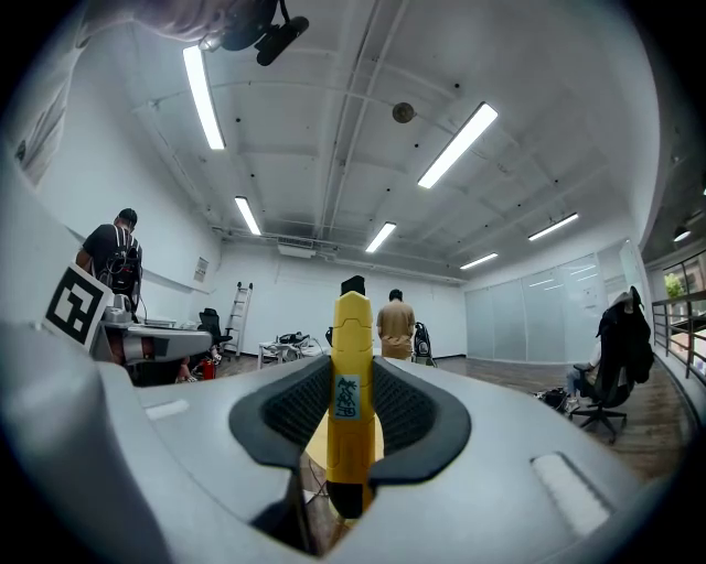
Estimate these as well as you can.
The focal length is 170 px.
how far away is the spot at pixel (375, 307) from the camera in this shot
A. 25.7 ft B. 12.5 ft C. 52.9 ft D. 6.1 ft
B

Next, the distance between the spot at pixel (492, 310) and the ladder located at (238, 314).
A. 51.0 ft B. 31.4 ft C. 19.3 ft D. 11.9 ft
C

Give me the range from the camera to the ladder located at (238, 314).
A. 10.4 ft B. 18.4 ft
A

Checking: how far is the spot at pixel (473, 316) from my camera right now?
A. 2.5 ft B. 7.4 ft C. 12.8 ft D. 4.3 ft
C

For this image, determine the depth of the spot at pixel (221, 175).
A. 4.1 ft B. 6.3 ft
B

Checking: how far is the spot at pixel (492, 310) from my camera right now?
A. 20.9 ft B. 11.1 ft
B

